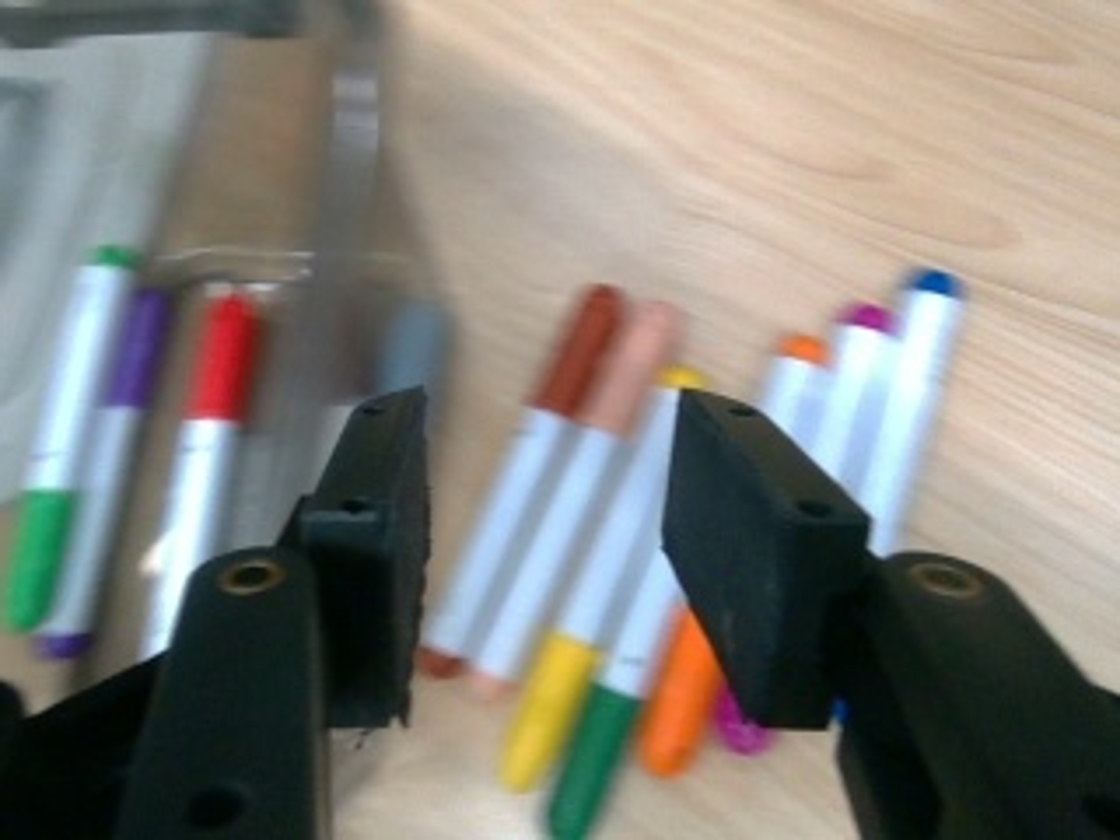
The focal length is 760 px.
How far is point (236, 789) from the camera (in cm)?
4.8
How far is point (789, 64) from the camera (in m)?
0.27
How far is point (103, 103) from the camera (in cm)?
32.1
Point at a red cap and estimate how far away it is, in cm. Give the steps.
Position in the image: (225, 351)
Endpoints: (214, 419), (239, 296)
Apparent size = √((239 − 214)² + (419 − 296)²) = 126 px
True size ≈ 4.4 cm
Depth = focal length × true size ÷ apparent size = 760 × 4.4 ÷ 126 = 26.5 cm
